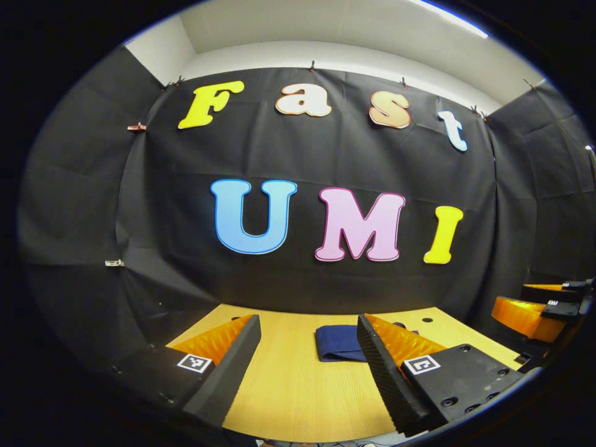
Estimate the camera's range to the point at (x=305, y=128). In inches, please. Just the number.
26.4

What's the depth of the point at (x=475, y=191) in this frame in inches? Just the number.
25.7

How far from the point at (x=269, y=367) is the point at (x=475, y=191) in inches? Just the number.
46.3

